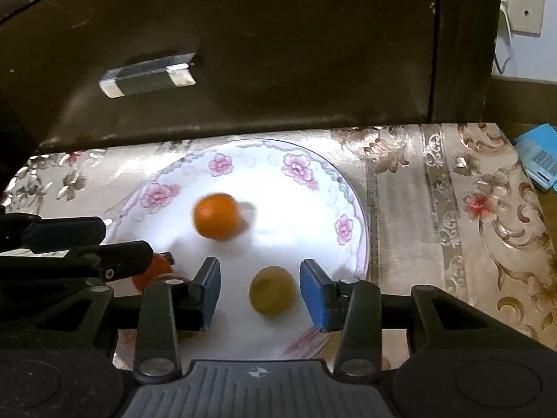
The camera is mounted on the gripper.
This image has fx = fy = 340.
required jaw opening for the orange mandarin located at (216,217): 3.3 centimetres
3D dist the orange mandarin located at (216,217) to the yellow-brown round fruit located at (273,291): 6.7 centimetres
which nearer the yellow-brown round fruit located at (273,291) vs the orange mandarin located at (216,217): the yellow-brown round fruit
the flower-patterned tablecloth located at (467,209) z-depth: 20.5 centimetres
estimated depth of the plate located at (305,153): 23.3 centimetres
